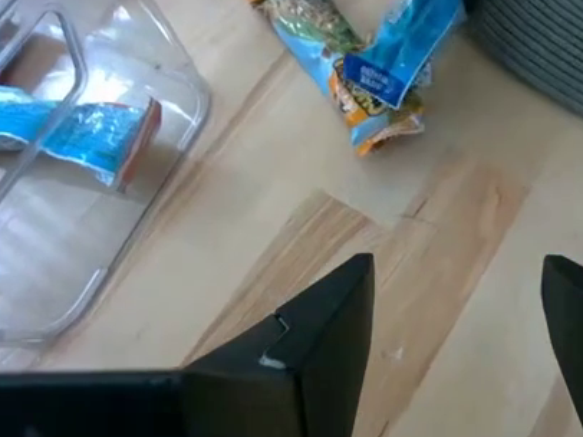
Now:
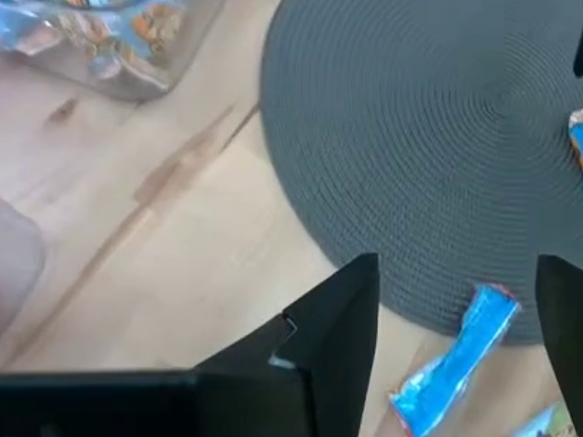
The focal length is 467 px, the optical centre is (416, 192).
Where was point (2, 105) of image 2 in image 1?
out of view
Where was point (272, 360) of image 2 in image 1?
on the gripper
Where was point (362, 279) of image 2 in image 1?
on the gripper
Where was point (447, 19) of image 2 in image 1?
out of view
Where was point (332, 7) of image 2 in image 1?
out of view
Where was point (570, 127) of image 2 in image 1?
out of view
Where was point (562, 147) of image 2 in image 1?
out of view
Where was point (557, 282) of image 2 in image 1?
on the gripper
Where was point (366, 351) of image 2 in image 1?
on the gripper
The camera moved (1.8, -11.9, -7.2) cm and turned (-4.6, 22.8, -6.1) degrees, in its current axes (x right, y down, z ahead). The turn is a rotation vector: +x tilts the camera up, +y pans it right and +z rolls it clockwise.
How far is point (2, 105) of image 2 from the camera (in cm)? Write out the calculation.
Match in image 1: out of view, so can't triangulate
Depth ≈ 26.2 cm
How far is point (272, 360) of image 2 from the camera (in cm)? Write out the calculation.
Match in image 1: it moves with the camera, so can't triangulate
Depth ≈ 6.0 cm
